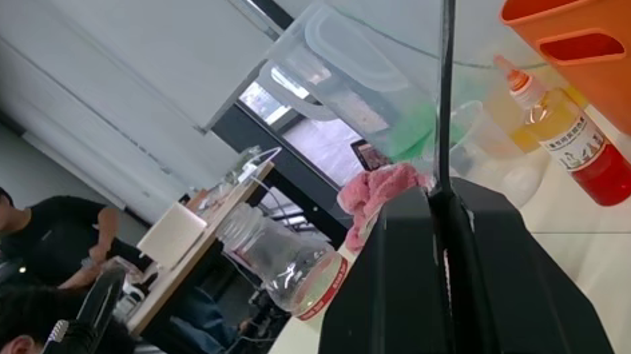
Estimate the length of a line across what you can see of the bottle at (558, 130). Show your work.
True size ≈ 3.8 cm
Opposite edges: (541, 146), (580, 110)
Apparent size = √((580 − 541)² + (146 − 110)²) = 53 px
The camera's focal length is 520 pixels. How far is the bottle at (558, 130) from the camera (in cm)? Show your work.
Distance from the camera = focal length × true size ÷ apparent size = 520 × 3.8 ÷ 53 = 37.3 cm
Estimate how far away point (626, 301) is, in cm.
32.8
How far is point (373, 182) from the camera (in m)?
0.62
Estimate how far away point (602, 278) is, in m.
0.36
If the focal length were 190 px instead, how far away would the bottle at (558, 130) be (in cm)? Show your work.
Distance from the camera = focal length × true size ÷ apparent size = 190 × 3.8 ÷ 53 = 13.6 cm
